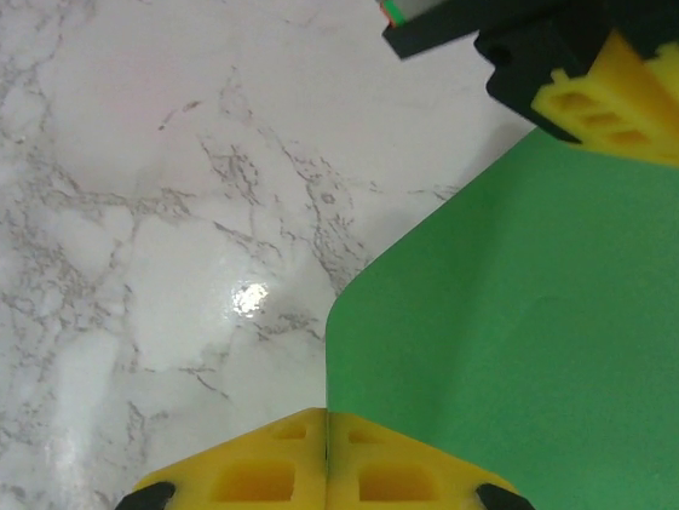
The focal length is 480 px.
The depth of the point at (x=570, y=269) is 14.7 centimeters.
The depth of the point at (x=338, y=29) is 21.9 centimeters.
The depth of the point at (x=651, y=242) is 14.7 centimeters.
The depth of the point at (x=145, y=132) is 19.4 centimeters.
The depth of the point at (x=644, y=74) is 10.2 centimeters.
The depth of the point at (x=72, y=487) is 12.8 centimeters.
